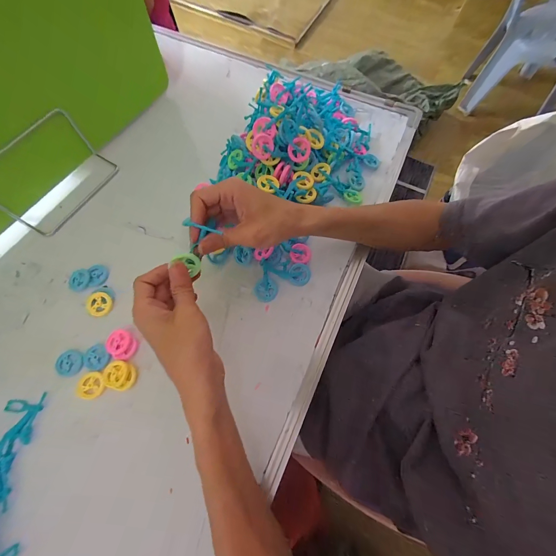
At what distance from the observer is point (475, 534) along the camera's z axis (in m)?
0.230

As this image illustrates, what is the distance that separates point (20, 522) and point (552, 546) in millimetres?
468

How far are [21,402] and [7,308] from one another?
0.402ft

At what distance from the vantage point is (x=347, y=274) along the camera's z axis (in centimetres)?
37.1

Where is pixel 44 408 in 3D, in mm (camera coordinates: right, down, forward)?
(-259, 144, 299)

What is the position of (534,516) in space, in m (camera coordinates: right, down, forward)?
(0.215, 0.200, 0.227)

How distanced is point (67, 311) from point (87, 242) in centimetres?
10.1

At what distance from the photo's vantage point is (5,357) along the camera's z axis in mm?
320

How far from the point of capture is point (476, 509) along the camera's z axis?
0.243m

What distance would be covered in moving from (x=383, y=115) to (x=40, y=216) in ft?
1.901

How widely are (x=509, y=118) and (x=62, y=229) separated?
1758mm

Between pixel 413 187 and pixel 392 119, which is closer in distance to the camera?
pixel 392 119

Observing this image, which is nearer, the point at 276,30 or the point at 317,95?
the point at 317,95

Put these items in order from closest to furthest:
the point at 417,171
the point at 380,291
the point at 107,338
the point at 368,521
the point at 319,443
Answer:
1. the point at 368,521
2. the point at 319,443
3. the point at 107,338
4. the point at 380,291
5. the point at 417,171

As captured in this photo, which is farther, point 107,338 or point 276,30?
point 276,30

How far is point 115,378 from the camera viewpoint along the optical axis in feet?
1.012

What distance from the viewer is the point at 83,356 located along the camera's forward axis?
1.053ft

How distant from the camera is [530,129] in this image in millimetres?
415

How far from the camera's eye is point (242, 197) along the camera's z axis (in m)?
0.263

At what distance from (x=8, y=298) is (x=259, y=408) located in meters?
0.351

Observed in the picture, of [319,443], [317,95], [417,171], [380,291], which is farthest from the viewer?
[417,171]

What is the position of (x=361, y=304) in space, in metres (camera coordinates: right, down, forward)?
(0.122, 0.039, 0.395)

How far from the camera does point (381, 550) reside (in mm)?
229
